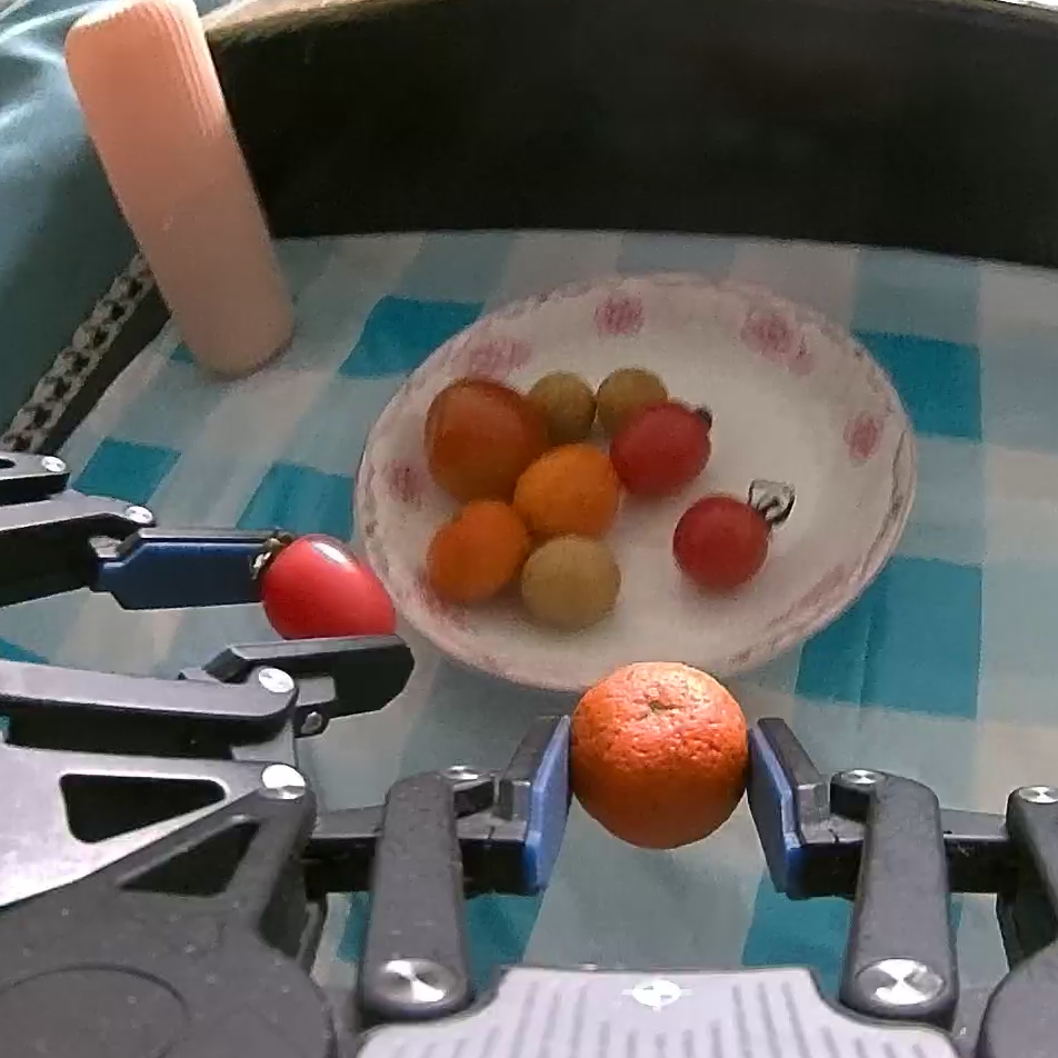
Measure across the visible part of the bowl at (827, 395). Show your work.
Physical size ≈ 18.1 cm
Edge pixels: (355, 503), (914, 457)
Size in pixels = sqrt((914 - 355)^2 + (503 - 457)^2) = 561 px
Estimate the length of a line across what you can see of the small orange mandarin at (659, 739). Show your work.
Physical size ≈ 3.2 cm
Edge pixels: (659, 662), (659, 849)
Size in pixels = 849 - 662 = 187 px
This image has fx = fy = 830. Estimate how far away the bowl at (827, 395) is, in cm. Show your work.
Distance = focal length * physical size / size in pixels = 830 * 18.1 / 561 = 26.8 cm
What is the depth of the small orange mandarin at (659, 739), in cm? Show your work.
Distance = focal length * physical size / size in pixels = 830 * 3.2 / 187 = 14.2 cm
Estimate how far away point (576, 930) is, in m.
0.204
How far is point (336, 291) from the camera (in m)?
0.397
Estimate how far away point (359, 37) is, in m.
0.315
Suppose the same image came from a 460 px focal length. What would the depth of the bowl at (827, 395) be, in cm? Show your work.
Distance = focal length * physical size / size in pixels = 460 * 18.1 / 561 = 14.8 cm
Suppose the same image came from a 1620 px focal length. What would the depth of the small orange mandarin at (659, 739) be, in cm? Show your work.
Distance = focal length * physical size / size in pixels = 1620 * 3.2 / 187 = 27.7 cm
